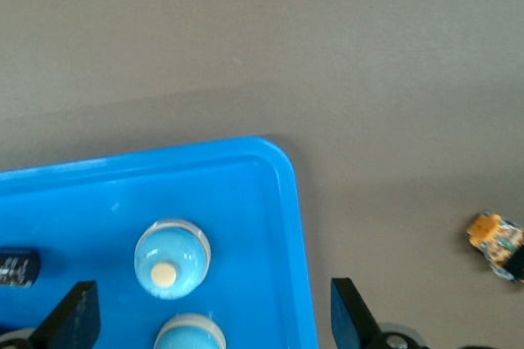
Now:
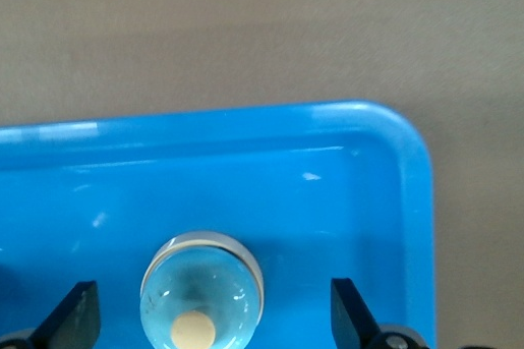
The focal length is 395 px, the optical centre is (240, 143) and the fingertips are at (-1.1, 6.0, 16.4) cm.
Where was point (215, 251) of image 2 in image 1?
[176, 229]
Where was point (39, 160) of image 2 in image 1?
[70, 181]
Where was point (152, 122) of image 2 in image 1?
[134, 157]
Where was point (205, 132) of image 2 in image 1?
[164, 161]
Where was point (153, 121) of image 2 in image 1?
[134, 156]
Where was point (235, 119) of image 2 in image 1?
[179, 153]
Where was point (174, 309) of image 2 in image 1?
[152, 263]
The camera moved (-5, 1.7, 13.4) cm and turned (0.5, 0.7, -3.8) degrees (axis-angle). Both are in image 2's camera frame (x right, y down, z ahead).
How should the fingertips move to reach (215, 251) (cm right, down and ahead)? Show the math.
In image 1: (176, 229)
Lens distortion: small
Without the rotation = (176, 229) rotated by (-0.5, -0.7, 3.8) degrees = (165, 228)
Disparity in x = 165 - 215 = -50 px
Pixels from centre = 165 - 240 = -75 px
Depth = (focal length * move right - pixels from centre * move ahead) / disparity = (395 * (-5) - (-75) * 13.4) / (-50) = (-1975 - (-1005)) / (-50) = -970 / (-50) = 19.4 cm
Right of the camera = (x - centre x) * depth / focal length = (215 - 240) * 19.4 / 395 = -1.2 cm
Down from the camera = (y - centre y) * depth / focal length = (251 - 143) * 19.4 / 395 = 5.3 cm
From the fingertips = (right, down, depth) - fingertips = (-1.2, 5.3, 19.4) - (-1.1, 6.0, 16.4) = (-0.1, -0.7, 3.0) cm
Between the fingers? no
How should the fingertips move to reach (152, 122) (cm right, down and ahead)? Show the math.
In image 1: (134, 157)
Lens distortion: small
Without the rotation = (134, 157) rotated by (-0.5, -0.7, 3.8) degrees = (128, 153)
Disparity in y = 153 - 122 = 31 px
Pixels from centre = 153 - 143 = 10 px
Depth = (focal length * move down - pixels from centre * move ahead) / disparity = (395 * 1.7 - 10 * 13.4) / 31 = (671.5 - 134) / 31 = 537.5 / 31 = 17.3 cm
Right of the camera = (x - centre x) * depth / focal length = (152 - 240) * 17.3 / 395 = -3.9 cm
Down from the camera = (y - centre y) * depth / focal length = (122 - 143) * 17.3 / 395 = -0.9 cm
From the fingertips = (right, down, depth) - fingertips = (-3.9, -0.9, 17.3) - (-1.1, 6.0, 16.4) = (-2.8, -6.9, 0.9) cm
Between the fingers? no
